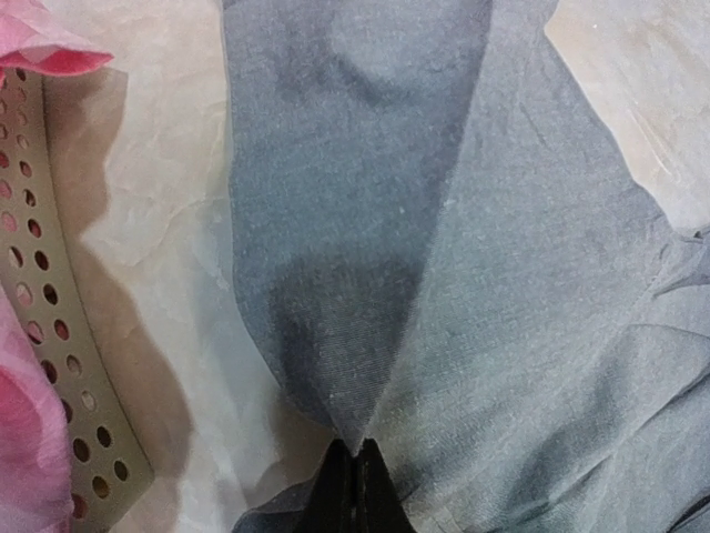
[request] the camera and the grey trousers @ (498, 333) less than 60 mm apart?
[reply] nope
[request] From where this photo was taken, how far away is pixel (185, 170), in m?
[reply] 0.142 m
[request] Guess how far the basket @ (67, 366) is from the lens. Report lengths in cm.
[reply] 11.0 cm
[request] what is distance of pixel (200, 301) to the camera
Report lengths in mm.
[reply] 138 mm
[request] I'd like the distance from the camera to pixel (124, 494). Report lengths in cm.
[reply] 10.6 cm
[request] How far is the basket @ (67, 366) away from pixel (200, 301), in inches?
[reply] 2.4 in
